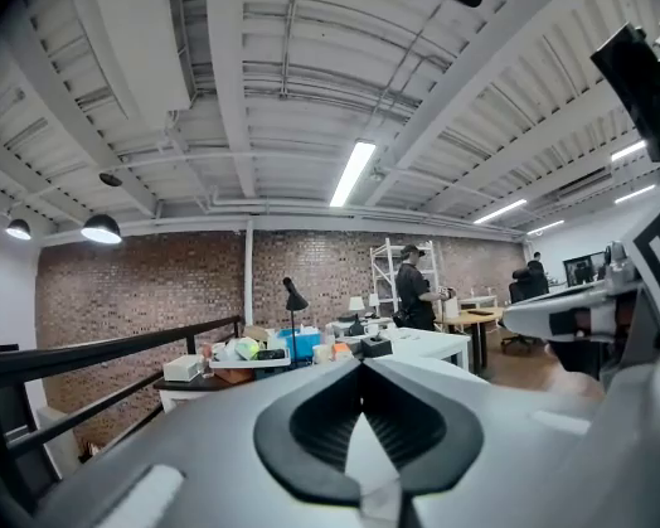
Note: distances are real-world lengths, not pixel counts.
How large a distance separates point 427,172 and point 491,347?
3.092 metres

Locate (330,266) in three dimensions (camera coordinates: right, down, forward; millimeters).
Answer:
(9, 43, 3298)

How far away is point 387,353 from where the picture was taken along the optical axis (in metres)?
0.928

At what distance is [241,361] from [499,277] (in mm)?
6256

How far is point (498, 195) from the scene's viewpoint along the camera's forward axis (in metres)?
3.184

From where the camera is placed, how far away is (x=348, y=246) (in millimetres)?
3457

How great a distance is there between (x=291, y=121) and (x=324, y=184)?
1.304m

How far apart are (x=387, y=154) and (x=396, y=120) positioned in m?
0.506

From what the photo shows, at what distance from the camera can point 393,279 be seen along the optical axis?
2.795 meters

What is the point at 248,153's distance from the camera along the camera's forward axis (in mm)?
1732

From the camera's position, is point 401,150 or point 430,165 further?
point 430,165

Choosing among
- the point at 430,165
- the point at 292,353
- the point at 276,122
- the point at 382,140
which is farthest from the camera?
the point at 430,165

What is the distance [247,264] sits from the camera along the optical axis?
2.876 metres

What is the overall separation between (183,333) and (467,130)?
141.96 inches

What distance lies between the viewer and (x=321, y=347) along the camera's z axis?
1002mm

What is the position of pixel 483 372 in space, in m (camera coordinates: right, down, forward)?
(1.797, 1.320, 1.663)

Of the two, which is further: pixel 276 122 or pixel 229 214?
pixel 229 214

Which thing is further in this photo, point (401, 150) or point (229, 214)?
point (229, 214)

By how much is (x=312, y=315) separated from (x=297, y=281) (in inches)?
23.82

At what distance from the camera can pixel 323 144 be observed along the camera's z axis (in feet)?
7.126

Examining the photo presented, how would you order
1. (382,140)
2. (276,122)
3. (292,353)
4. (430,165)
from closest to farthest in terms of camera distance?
(292,353) → (276,122) → (382,140) → (430,165)

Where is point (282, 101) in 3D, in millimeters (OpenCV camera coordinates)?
(-510, -1601, 1559)

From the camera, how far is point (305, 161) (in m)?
2.494
